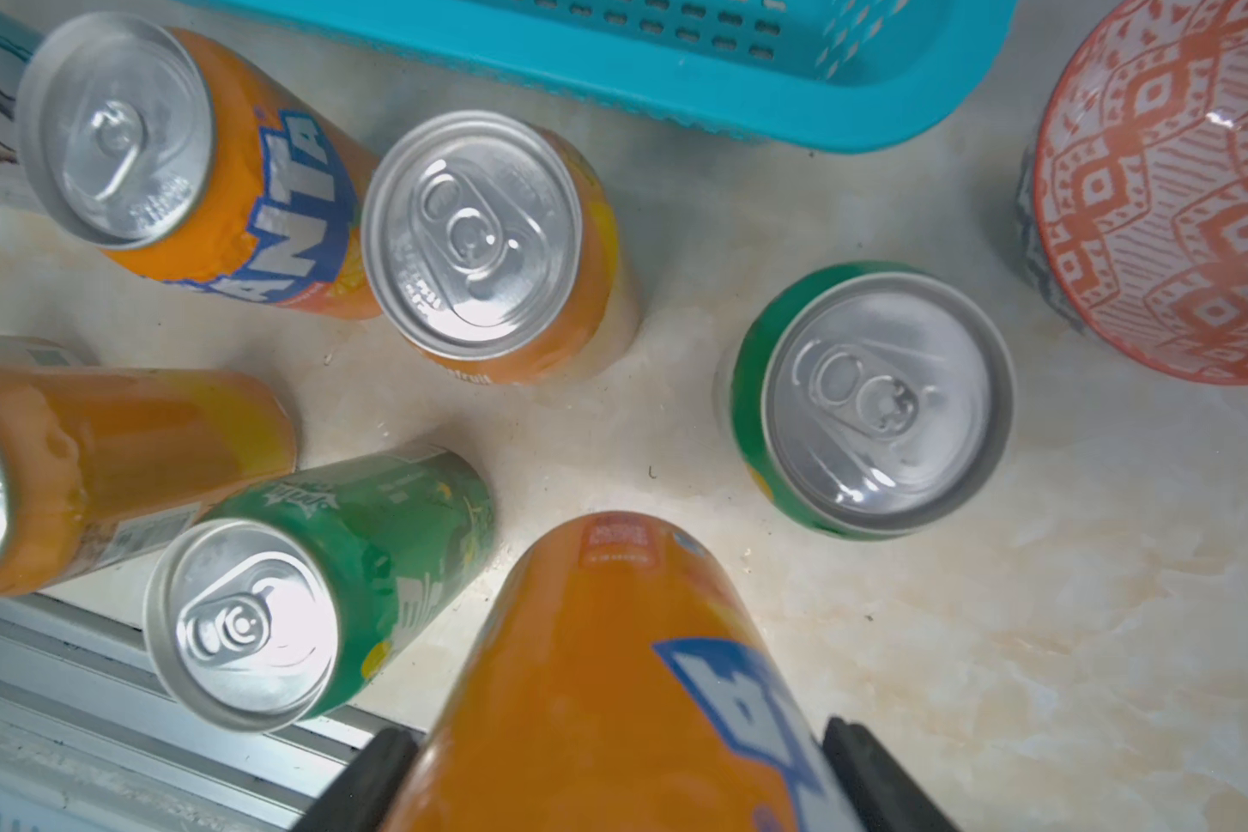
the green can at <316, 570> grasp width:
5.9 centimetres.
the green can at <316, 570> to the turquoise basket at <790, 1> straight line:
25.0 centimetres.
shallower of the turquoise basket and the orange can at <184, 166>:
The orange can.
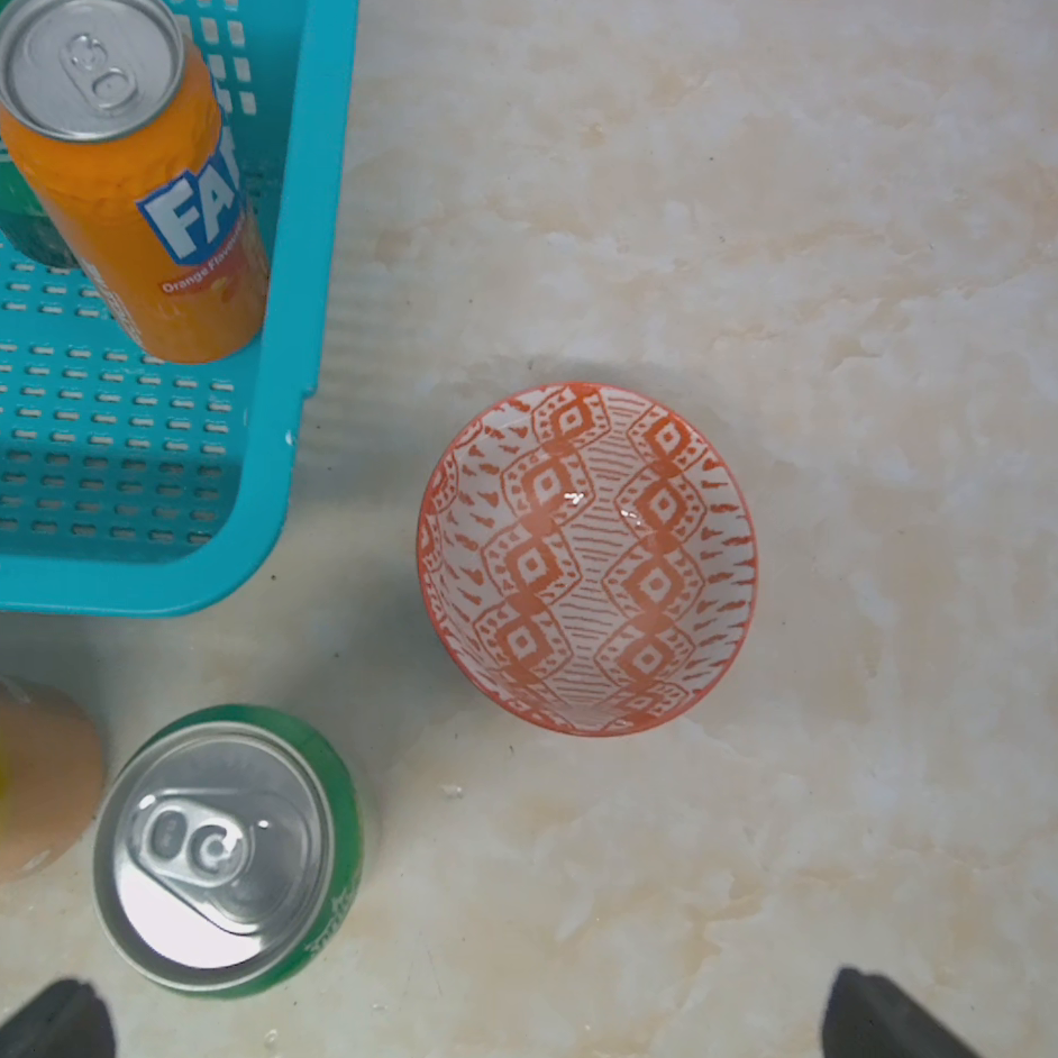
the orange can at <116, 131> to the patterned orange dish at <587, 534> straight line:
19.8 centimetres.
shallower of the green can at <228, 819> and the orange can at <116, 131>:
The green can.
